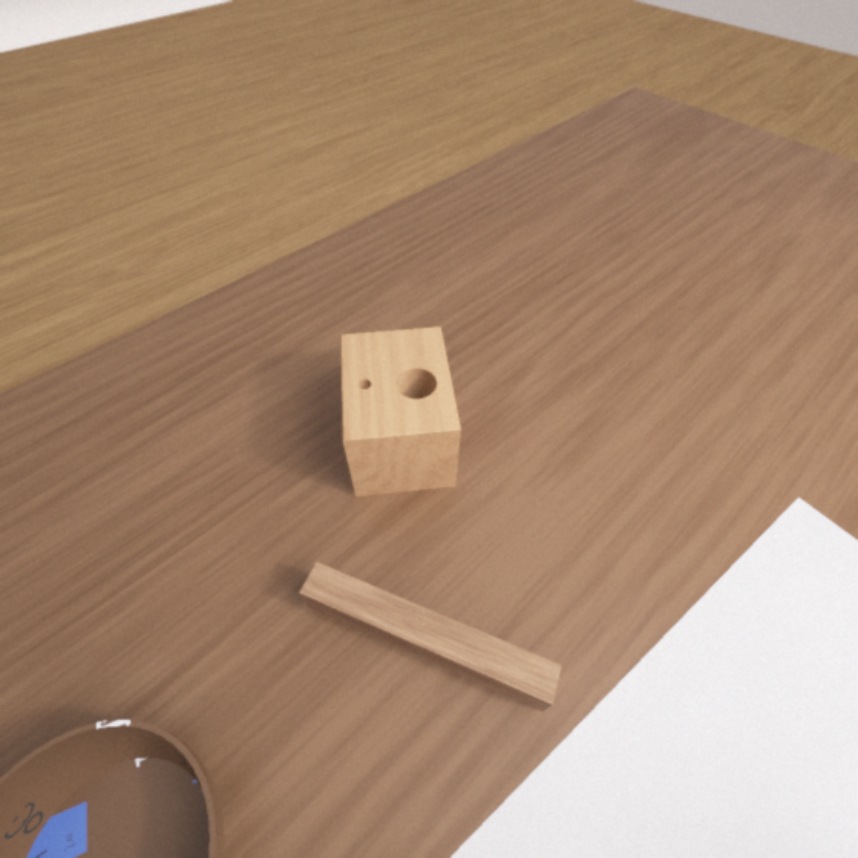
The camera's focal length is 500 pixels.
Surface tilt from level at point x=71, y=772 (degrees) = 67
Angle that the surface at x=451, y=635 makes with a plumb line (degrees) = 90
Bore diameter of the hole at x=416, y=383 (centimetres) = 2
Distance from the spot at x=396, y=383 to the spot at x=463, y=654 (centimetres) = 12
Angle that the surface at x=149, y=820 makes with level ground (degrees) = 0
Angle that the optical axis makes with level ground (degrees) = 53
